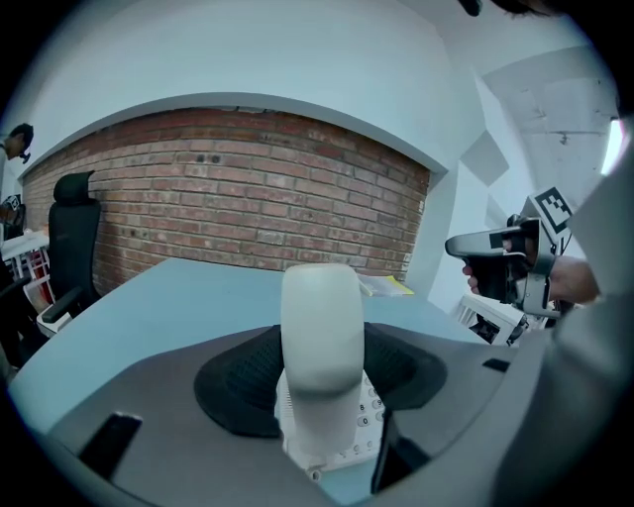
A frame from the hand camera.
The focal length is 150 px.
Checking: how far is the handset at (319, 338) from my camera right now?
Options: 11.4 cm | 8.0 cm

8.0 cm

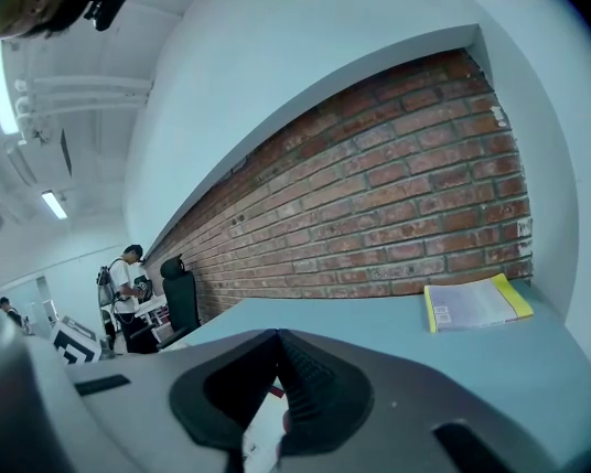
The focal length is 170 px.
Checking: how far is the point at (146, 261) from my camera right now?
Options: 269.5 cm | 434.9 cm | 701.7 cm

269.5 cm

